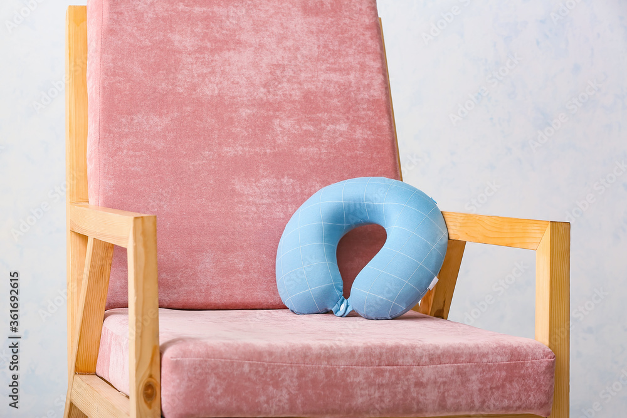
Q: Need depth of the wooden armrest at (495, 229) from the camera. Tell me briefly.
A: The z-distance from the camera to the wooden armrest at (495, 229) is 160 centimetres.
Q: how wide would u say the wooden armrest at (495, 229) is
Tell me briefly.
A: The width across the wooden armrest at (495, 229) works out to 5 centimetres.
